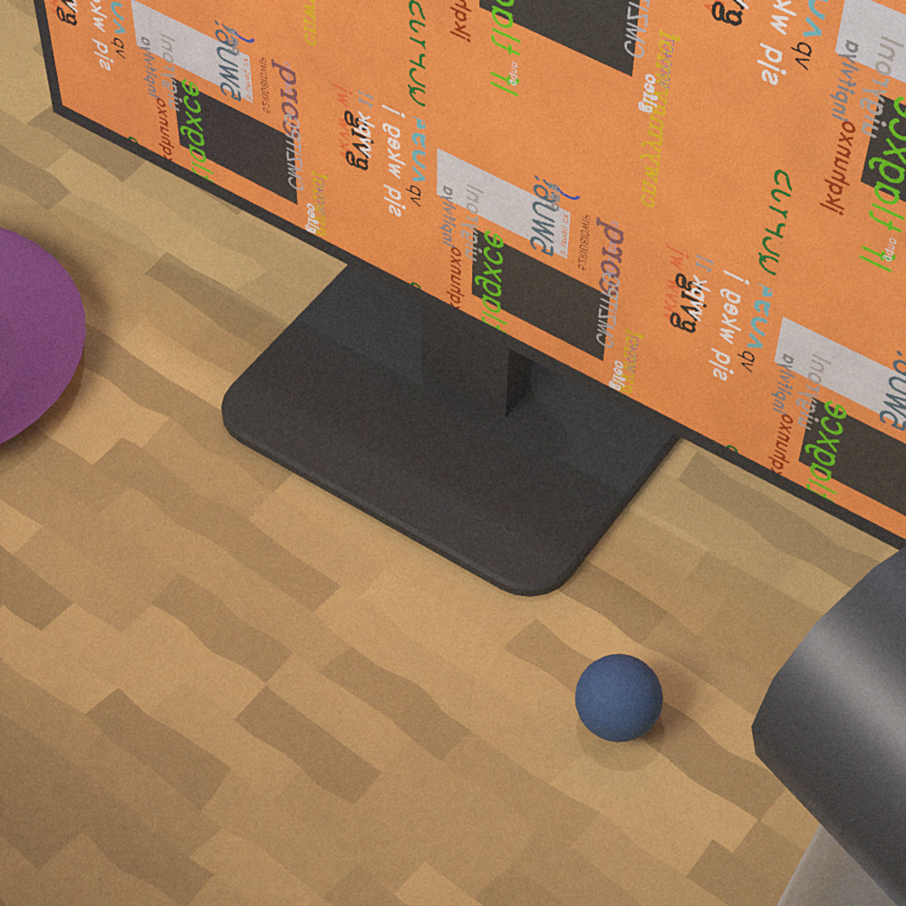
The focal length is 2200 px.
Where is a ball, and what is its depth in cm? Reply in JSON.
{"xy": [619, 698], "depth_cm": 105.1}
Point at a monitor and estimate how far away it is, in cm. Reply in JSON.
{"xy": [547, 236], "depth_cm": 104.9}
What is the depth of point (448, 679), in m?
1.103
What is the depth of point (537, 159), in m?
1.014
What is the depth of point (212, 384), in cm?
121.8
